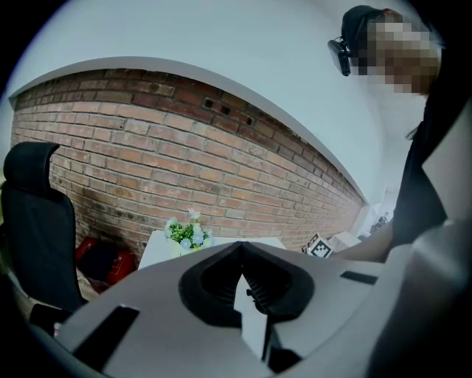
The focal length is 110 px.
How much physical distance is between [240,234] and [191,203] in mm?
356

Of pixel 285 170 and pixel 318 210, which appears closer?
pixel 285 170

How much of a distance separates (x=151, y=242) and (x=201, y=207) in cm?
28.9

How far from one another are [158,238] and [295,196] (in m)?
0.845

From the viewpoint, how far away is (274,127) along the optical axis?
51.9 cm

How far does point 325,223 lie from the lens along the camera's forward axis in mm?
1049

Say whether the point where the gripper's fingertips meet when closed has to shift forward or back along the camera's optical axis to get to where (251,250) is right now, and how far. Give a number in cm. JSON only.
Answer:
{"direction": "back", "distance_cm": 2.1}

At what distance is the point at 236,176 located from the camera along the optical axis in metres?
0.537

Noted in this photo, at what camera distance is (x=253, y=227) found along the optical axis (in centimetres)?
68.1

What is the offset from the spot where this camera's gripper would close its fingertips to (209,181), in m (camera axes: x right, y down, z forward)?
(-0.138, -0.085, 0.392)

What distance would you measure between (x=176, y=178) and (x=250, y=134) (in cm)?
39.1

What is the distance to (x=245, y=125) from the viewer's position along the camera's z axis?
0.475 metres

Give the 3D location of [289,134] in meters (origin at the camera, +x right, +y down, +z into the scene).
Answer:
(0.298, -0.302, 0.559)

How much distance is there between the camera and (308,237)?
100.1 cm

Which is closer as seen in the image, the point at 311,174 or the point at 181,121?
the point at 181,121

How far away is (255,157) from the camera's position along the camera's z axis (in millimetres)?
540

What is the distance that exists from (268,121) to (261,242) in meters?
0.729

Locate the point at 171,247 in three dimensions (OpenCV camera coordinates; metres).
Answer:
(-0.296, 0.268, 0.422)

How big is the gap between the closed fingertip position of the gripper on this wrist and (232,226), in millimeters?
542

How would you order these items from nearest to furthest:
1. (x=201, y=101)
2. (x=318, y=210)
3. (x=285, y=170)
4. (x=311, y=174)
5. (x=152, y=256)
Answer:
(x=152, y=256) < (x=201, y=101) < (x=285, y=170) < (x=311, y=174) < (x=318, y=210)

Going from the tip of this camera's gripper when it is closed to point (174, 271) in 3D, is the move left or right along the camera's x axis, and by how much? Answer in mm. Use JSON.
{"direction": "left", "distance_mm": 48}

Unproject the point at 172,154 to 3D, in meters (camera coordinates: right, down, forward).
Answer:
(-0.272, -0.140, 0.415)

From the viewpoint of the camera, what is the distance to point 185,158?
1.440 feet

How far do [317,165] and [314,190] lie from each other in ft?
0.659

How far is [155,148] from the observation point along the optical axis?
38.6 centimetres

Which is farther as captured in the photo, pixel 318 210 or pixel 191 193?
pixel 318 210

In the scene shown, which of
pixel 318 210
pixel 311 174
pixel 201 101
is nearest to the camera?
pixel 201 101
